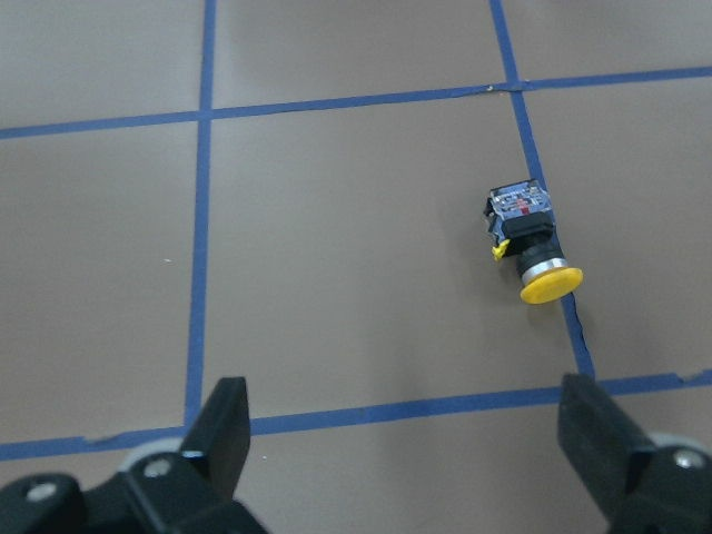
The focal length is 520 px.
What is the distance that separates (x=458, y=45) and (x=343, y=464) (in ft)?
1.082

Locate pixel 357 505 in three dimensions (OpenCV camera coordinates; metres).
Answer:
(-0.004, 0.133, 0.287)

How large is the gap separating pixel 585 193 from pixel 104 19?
16.31 inches

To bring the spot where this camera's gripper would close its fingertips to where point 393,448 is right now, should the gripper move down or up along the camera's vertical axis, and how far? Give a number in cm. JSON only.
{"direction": "down", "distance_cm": 6.7}

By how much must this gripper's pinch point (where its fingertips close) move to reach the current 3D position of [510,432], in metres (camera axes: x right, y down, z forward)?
(0.073, 0.058, 0.142)

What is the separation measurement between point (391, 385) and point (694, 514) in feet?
0.773

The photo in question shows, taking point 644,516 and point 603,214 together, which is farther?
point 603,214

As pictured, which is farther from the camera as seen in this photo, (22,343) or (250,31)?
(250,31)

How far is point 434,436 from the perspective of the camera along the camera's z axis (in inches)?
11.85

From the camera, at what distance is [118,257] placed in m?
0.350

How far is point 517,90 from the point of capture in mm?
402

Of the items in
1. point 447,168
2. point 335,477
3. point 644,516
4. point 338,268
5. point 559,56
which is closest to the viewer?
point 644,516

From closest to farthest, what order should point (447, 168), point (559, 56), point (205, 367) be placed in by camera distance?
1. point (205, 367)
2. point (447, 168)
3. point (559, 56)

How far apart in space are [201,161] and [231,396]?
0.283 meters

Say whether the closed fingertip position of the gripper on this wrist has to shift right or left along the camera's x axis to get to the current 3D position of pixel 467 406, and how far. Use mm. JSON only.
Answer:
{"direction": "right", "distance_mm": 49}

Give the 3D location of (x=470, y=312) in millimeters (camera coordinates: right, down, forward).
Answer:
(67, 30, 332)

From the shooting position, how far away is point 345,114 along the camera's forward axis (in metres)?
0.395

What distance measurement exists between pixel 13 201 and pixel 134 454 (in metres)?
0.209

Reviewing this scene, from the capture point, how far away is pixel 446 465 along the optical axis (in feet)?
0.967

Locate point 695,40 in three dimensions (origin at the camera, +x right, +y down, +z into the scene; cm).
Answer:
(26.9, -18.3, 42.0)

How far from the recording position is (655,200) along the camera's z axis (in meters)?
0.362

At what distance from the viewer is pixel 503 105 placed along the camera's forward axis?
397mm

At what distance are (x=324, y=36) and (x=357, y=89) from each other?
0.206 feet

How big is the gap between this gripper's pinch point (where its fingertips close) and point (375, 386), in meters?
0.158

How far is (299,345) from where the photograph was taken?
324 millimetres

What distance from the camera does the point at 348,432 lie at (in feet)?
0.994

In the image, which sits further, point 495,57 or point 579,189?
point 495,57
